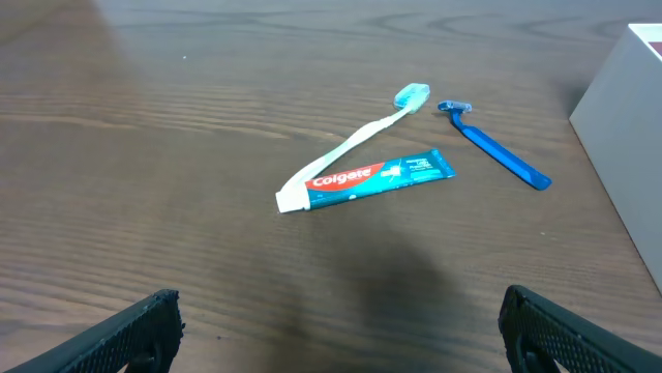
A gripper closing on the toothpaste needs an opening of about 0.022 meters.
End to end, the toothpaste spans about 0.144 meters.
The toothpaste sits 0.270 meters from the camera.
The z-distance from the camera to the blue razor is 0.324 meters.
